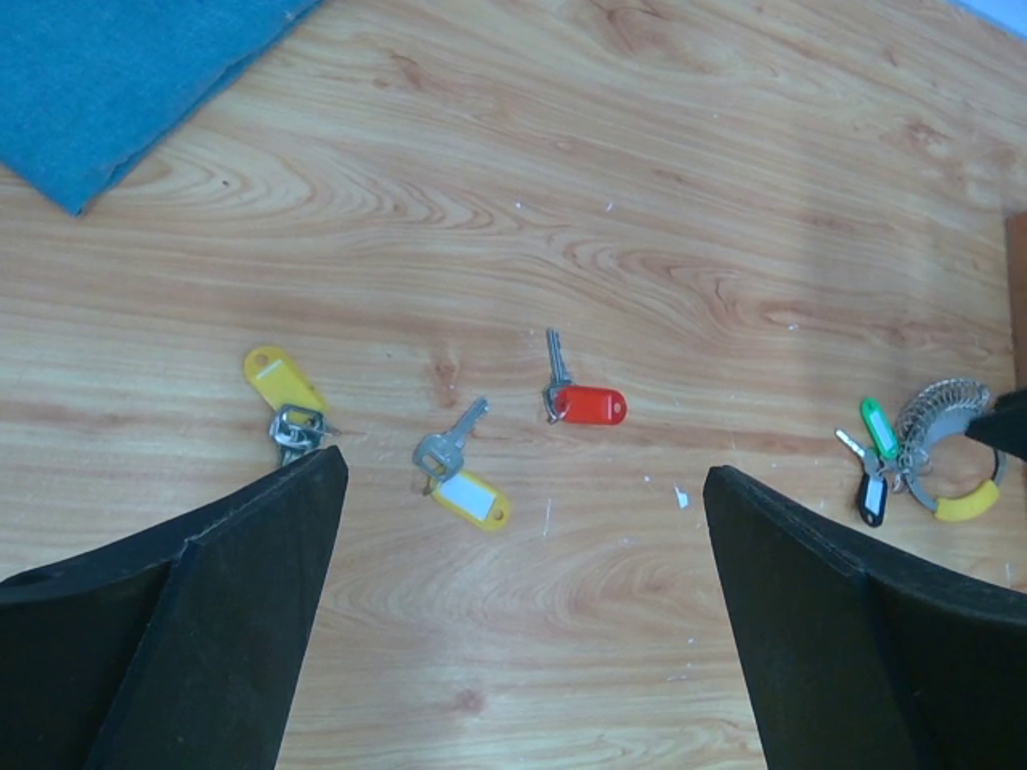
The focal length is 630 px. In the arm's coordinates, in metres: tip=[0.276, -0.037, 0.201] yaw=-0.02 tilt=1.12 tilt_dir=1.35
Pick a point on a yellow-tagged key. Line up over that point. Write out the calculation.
Yellow-tagged key: at (469, 496)
Going straight down, the gripper lands at: (380, 492)
Error right in the picture ≈ 0.048 m
Error up in the picture ≈ 0.000 m
Picture right, in the arm's axes = (cos(yaw), sin(yaw)) = (cos(-0.02), sin(-0.02)) = (1.000, -0.020)
Picture up, in the arm's axes = (-sin(yaw), cos(yaw)) = (0.020, 1.000)
Move = error right × picture right + error up × picture up = 0.048 × (1.000, -0.020) + 0.000 × (0.020, 1.000) = (0.048, -0.001) m
Target = tip + move = (0.276, -0.037) + (0.048, -0.001) = (0.324, -0.038) m
Length of the move = √(0.048² + (-0.001)²) = 0.048 m
Lined up already (within 0.02 m)? 0.048 ≥ 0.02, so no
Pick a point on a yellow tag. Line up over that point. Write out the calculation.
Yellow tag: at (273, 372)
Going straight down, the gripper lands at: (380, 492)
Error right in the picture ≈ -0.057 m
Error up in the picture ≈ 0.056 m
Picture right, in the arm's axes = (cos(yaw), sin(yaw)) = (cos(-0.02), sin(-0.02)) = (1.000, -0.020)
Picture up, in the arm's axes = (-sin(yaw), cos(yaw)) = (0.020, 1.000)
Move = error right × picture right + error up × picture up = -0.057 × (1.000, -0.020) + 0.056 × (0.020, 1.000) = (-0.056, 0.057) m
Target = tip + move = (0.276, -0.037) + (-0.056, 0.057) = (0.220, 0.020) m
Length of the move = √((-0.056)² + 0.057²) = 0.080 m
Lined up already (within 0.02 m)? 0.080 ≥ 0.02, so no
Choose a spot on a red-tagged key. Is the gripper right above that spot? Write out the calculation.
Red-tagged key: at (580, 405)
Going straight down, the gripper lands at: (380, 492)
Error right in the picture ≈ 0.112 m
Error up in the picture ≈ 0.055 m
Picture right, in the arm's axes = (cos(yaw), sin(yaw)) = (cos(-0.02), sin(-0.02)) = (1.000, -0.020)
Picture up, in the arm's axes = (-sin(yaw), cos(yaw)) = (0.020, 1.000)
Move = error right × picture right + error up × picture up = 0.112 × (1.000, -0.020) + 0.055 × (0.020, 1.000) = (0.113, 0.053) m
Target = tip + move = (0.276, -0.037) + (0.113, 0.053) = (0.389, 0.016) m
Length of the move = √(0.113² + 0.053²) = 0.125 m
Lined up (within 0.02 m)? 0.125 ≥ 0.02, so no
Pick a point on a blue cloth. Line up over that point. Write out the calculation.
Blue cloth: at (101, 76)
Going straight down, the gripper lands at: (380, 492)
Error right in the picture ≈ -0.144 m
Error up in the picture ≈ 0.180 m
Picture right, in the arm's axes = (cos(yaw), sin(yaw)) = (cos(-0.02), sin(-0.02)) = (1.000, -0.020)
Picture up, in the arm's axes = (-sin(yaw), cos(yaw)) = (0.020, 1.000)
Move = error right × picture right + error up × picture up = -0.144 × (1.000, -0.020) + 0.180 × (0.020, 1.000) = (-0.140, 0.183) m
Target = tip + move = (0.276, -0.037) + (-0.140, 0.183) = (0.136, 0.146) m
Length of the move = √((-0.140)² + 0.183²) = 0.230 m
Lined up already (within 0.02 m)? 0.230 ≥ 0.02, so no
